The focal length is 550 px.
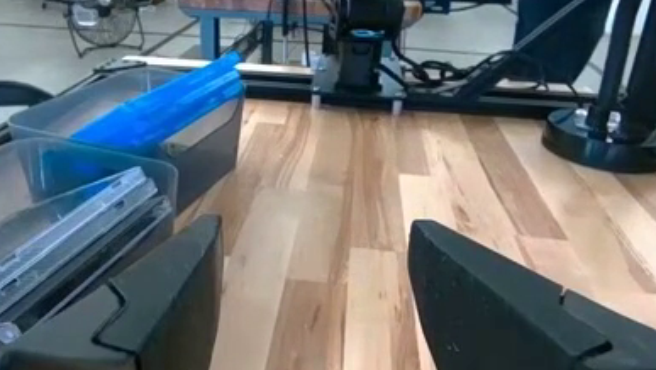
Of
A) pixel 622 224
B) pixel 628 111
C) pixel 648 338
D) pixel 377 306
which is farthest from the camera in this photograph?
pixel 628 111

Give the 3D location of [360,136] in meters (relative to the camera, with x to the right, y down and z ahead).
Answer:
(0.035, -0.054, 0.618)

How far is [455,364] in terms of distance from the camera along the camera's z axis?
3.59 inches

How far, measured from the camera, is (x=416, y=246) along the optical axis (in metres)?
0.106

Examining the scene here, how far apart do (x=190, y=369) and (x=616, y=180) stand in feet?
1.827

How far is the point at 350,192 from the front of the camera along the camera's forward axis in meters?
0.495

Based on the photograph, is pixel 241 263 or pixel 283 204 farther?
pixel 283 204

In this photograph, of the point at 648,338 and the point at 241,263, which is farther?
the point at 241,263

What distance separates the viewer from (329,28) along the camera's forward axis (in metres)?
0.722

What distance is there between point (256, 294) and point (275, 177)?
0.176m

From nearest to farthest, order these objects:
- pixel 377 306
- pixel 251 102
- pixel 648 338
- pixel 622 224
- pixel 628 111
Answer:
pixel 648 338 → pixel 377 306 → pixel 622 224 → pixel 628 111 → pixel 251 102

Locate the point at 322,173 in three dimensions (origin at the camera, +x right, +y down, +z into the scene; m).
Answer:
(-0.006, -0.011, 0.526)

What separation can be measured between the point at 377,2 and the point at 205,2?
44.4 centimetres

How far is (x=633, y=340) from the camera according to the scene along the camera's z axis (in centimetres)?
6.7

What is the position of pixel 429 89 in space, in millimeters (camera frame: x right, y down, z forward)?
(139, -133, 770)

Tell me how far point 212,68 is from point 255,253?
0.188 meters

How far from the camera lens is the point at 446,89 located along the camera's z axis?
2.516 ft

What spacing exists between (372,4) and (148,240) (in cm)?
45.9

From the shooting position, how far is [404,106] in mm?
736

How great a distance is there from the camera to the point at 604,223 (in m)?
0.470

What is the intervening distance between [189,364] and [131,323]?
0.017m

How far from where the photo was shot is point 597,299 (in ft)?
1.244

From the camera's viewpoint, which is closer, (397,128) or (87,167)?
(87,167)
